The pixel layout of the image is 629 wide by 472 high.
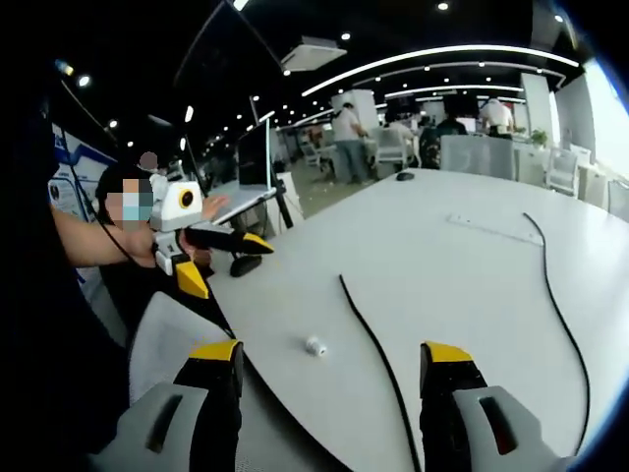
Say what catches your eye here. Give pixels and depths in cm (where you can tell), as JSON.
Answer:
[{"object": "gland", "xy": [313, 344], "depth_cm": 28.7}, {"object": "cable", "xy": [377, 345]}]

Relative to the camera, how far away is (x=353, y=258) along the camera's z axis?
475mm

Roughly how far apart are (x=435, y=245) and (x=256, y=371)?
1.467 feet

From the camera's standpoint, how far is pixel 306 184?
4.382m

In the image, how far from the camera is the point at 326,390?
0.221 meters

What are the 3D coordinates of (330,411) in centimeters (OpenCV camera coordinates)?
(0.8, 20.4, 19.4)

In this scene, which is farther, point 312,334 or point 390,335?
point 312,334

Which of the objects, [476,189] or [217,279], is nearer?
[217,279]

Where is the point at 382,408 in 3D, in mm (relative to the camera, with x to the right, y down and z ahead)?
(69, 194, 182)

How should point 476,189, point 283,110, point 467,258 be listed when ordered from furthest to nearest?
1. point 283,110
2. point 476,189
3. point 467,258

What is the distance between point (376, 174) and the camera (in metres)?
3.372

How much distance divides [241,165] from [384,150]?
260.0 cm

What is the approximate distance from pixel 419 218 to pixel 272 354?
0.517 meters

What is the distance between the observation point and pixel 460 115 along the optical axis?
230.9cm

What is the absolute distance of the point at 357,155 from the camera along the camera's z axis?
10.559 ft

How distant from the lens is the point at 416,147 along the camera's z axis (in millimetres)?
2840

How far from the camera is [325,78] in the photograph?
11.739 ft

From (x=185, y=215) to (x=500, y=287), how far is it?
1.711ft
